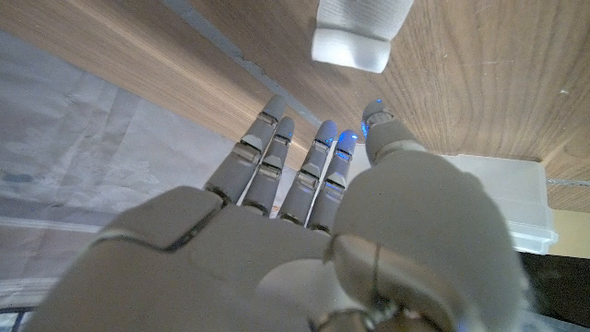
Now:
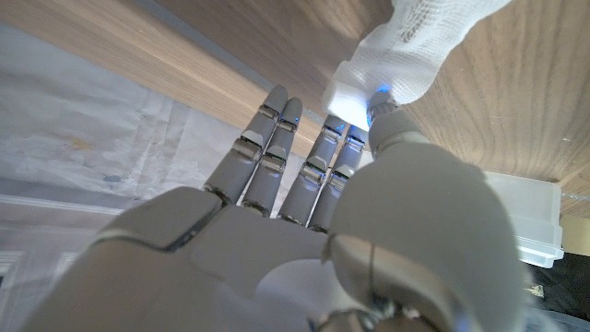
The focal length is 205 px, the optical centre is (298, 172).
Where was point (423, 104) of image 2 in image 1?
[408, 51]
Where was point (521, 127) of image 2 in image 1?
[516, 78]
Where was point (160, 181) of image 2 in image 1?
[95, 183]
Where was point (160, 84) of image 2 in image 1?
[95, 60]
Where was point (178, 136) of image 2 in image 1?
[122, 129]
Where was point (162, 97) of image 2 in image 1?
[102, 82]
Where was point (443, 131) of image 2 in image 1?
[428, 98]
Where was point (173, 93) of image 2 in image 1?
[115, 75]
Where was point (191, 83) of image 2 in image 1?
[130, 52]
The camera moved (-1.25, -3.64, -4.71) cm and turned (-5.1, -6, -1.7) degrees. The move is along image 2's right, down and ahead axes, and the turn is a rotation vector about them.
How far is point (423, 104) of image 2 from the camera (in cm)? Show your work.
Same point in image 1: (408, 51)
Lens distortion: small, but non-square pixels can throw off triangulation
Depth by eye: about 18.0 cm
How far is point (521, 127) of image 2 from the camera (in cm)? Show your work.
Same point in image 1: (516, 78)
Lens distortion: small, but non-square pixels can throw off triangulation
Depth by eye: about 17.5 cm
